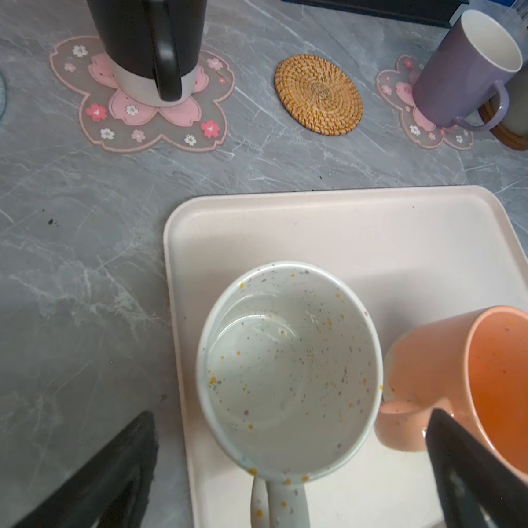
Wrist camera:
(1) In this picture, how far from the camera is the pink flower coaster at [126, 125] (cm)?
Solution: That's 25.1 cm.
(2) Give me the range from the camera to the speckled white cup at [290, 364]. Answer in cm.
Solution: I'd say 22.6 cm.
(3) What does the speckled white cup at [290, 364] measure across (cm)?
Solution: Close to 8.4 cm.
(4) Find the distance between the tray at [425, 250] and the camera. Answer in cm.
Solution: 31.1 cm from the camera.
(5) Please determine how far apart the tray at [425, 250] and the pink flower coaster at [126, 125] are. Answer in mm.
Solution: ~303 mm
